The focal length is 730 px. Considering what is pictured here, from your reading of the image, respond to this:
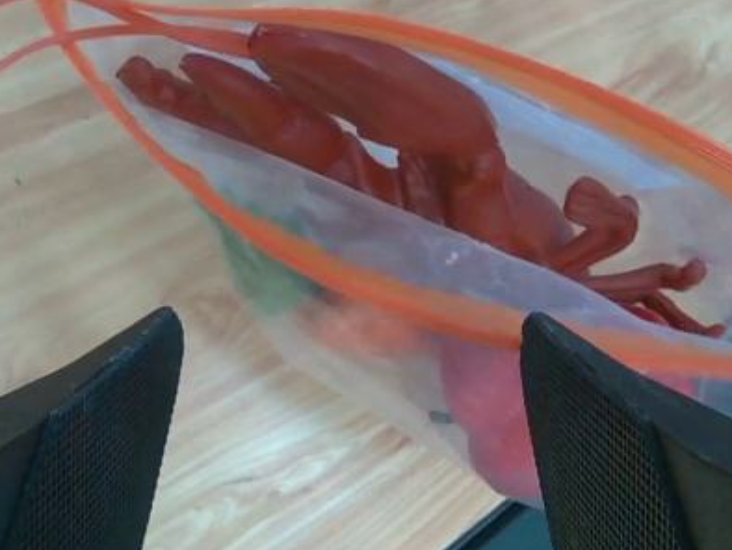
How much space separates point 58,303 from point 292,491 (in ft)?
0.434

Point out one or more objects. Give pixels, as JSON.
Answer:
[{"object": "carrot", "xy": [352, 335]}, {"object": "zip-top bag", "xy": [379, 288]}]

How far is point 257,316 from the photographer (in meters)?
0.326

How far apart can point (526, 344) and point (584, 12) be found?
34.0 cm

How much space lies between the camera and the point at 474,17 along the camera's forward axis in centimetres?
38.8

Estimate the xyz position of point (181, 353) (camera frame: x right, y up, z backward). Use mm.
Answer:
(-38, -16, -151)

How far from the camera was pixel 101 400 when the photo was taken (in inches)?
4.06

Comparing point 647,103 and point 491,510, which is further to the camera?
point 647,103

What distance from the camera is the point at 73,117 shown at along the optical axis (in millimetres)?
296

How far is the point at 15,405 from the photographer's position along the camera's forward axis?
0.093 meters

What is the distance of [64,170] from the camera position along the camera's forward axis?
0.966 feet

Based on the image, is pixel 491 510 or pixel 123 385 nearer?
pixel 123 385

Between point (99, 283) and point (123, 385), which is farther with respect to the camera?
point (99, 283)

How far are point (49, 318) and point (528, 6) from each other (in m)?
0.301

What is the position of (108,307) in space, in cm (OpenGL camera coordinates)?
(-10.7, -1.3, -30.1)

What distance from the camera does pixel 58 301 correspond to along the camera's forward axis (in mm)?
292

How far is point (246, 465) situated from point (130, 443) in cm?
21.6

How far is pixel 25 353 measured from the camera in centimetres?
28.6
